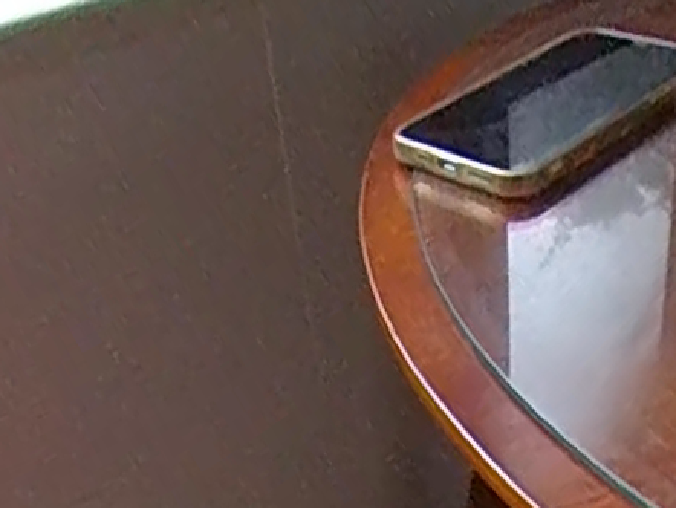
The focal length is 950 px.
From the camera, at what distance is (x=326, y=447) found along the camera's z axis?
75.3 centimetres

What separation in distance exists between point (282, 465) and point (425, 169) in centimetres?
39.9

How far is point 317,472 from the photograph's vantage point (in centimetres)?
75.1

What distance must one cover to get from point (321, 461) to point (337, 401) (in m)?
0.054

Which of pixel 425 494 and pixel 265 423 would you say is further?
pixel 425 494

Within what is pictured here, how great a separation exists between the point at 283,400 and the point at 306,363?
0.115 feet

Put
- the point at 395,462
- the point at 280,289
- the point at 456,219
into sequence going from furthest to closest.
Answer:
the point at 395,462 > the point at 280,289 > the point at 456,219

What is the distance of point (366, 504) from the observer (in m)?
0.784

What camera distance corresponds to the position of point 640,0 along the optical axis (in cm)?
55.2

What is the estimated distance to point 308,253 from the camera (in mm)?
650

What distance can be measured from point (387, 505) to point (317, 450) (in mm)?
94

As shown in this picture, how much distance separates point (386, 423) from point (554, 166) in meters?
0.429

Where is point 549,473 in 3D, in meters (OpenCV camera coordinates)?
(0.096, 0.100, 0.430)

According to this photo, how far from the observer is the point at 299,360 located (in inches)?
27.51

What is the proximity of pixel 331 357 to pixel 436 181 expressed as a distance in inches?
13.04

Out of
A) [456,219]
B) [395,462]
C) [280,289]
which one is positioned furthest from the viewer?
[395,462]

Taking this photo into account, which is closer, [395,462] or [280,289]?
[280,289]

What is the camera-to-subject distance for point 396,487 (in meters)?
0.797

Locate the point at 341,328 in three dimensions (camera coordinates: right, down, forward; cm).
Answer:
(0.3, 5.5, 70.3)

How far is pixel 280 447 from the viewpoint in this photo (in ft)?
2.390

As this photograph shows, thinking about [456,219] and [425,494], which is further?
[425,494]

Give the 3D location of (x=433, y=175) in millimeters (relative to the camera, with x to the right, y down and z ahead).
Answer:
(40, -33, 402)

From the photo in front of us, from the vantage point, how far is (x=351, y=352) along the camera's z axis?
71.6 centimetres
